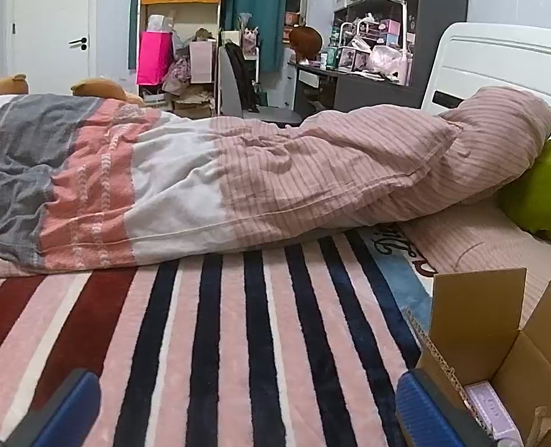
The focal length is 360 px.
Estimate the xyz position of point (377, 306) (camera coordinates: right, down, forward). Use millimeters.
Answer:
(156, 123, 525)

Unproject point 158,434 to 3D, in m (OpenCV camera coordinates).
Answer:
(-0.112, 0.204, 0.295)

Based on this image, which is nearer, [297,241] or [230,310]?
[230,310]

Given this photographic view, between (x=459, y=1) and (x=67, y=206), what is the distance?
1.708 metres

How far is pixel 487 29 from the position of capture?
3.389 feet

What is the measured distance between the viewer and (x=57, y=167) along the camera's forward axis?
56.9cm

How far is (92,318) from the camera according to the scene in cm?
42.9

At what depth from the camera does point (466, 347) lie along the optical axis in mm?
322

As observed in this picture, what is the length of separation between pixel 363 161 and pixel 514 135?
1.045ft

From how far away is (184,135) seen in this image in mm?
664

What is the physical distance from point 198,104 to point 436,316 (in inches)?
103.62

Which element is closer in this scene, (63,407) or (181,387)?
(63,407)

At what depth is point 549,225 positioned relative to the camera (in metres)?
0.590

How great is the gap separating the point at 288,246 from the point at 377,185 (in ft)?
0.645

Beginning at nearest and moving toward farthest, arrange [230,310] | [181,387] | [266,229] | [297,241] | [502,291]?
[502,291] → [181,387] → [230,310] → [266,229] → [297,241]

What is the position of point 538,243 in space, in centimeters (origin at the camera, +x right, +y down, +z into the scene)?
(54.3, 2.2, 60.3)

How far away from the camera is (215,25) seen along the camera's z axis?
8.222ft

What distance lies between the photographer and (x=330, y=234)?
0.717 m

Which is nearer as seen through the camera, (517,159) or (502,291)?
(502,291)

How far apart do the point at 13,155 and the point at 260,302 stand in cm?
54.8

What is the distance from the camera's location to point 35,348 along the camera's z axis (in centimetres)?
35.7

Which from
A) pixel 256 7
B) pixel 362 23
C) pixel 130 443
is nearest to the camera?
pixel 130 443

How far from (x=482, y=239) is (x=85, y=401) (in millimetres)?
675
